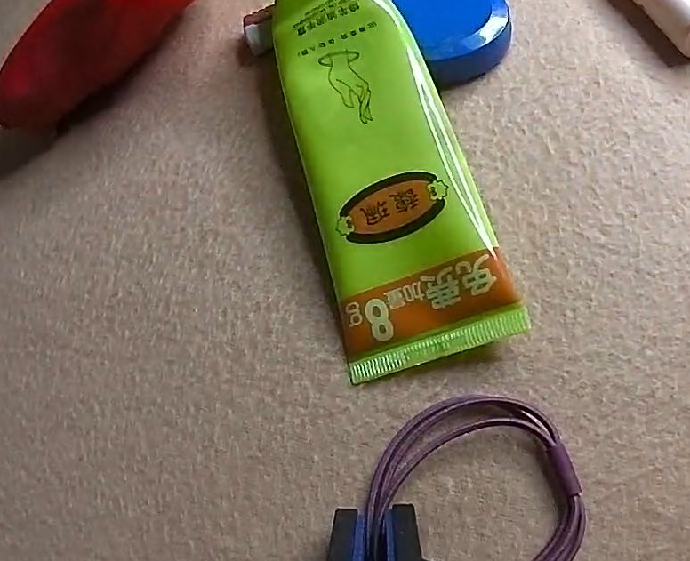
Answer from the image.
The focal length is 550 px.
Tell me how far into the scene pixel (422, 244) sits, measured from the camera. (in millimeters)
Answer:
144 millimeters
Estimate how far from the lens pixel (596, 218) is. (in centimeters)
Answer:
14 centimeters
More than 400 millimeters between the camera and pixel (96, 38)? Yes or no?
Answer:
no
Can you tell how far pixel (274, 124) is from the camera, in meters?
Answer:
0.19 meters
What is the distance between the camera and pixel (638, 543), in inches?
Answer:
4 inches
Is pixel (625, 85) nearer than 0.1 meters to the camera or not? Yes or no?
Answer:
no
